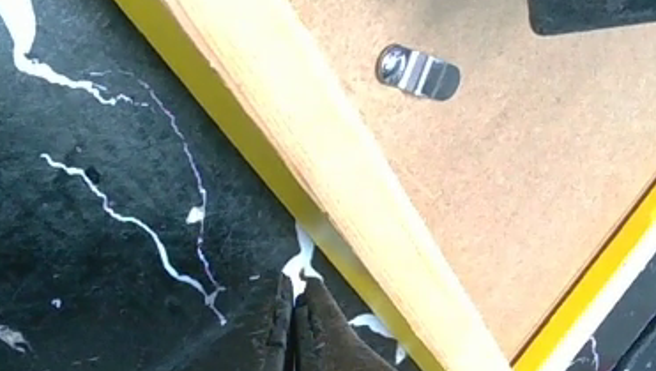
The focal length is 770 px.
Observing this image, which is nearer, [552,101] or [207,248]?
[207,248]

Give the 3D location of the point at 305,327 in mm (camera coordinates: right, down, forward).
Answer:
(-4, 22, 117)

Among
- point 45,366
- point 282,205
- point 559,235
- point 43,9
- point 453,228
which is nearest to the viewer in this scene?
point 43,9

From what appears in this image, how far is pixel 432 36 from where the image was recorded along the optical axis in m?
0.144

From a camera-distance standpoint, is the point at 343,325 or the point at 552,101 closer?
the point at 343,325

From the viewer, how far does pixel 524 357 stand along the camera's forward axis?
8.76 inches

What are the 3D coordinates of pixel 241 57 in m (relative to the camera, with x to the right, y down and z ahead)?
(-0.012, -0.018, 0.106)

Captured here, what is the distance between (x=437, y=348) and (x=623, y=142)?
0.276ft

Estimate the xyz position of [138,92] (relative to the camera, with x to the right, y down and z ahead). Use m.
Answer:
(-0.030, -0.015, 0.120)

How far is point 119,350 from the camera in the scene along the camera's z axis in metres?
0.138

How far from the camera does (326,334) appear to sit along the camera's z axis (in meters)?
0.109

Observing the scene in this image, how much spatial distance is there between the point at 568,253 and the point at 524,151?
5.0cm

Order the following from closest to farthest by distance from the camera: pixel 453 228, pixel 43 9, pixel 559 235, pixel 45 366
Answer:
pixel 43 9 → pixel 45 366 → pixel 453 228 → pixel 559 235

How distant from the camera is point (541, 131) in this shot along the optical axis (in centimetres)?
18.3

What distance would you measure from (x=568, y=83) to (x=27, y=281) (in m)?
0.128

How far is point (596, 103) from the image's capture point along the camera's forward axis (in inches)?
7.65

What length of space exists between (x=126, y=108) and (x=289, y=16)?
0.031 metres

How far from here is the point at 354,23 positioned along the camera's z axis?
13.0 centimetres

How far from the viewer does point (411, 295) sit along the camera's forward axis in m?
0.157

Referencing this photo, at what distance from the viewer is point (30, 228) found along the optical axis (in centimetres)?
11.7

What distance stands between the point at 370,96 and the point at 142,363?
6.6 centimetres

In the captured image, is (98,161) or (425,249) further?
(425,249)

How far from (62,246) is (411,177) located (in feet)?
0.231
